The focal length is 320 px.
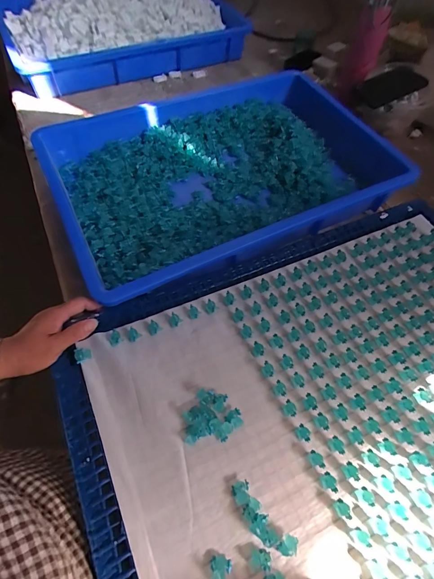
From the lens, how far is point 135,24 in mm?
661

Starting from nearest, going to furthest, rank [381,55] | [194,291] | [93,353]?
1. [93,353]
2. [194,291]
3. [381,55]

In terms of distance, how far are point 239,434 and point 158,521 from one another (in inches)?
4.28

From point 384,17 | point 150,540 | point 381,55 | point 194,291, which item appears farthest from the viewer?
point 381,55

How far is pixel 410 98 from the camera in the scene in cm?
65.2

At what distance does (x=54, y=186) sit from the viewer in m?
0.55

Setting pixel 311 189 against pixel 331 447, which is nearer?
pixel 331 447

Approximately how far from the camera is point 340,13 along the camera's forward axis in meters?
0.87

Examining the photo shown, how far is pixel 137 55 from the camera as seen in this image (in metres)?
0.68

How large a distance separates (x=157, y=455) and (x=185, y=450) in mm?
29

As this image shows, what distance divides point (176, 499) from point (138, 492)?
0.124 feet

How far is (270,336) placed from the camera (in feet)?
1.33

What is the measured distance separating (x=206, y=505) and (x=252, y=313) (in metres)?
0.22

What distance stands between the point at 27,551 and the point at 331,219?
50.9 cm

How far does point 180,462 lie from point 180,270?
0.22 m

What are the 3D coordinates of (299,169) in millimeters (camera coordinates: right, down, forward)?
(149, -216, 586)

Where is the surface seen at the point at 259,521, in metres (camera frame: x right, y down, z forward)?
(0.039, 0.213, 0.299)

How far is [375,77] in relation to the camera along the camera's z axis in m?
0.66

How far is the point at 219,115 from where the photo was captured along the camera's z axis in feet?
2.10

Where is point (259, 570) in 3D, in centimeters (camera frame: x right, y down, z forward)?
(3.9, 25.4, 29.3)

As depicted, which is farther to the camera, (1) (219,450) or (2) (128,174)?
(2) (128,174)

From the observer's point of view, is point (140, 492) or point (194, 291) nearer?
point (140, 492)

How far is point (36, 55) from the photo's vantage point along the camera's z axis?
0.70 m
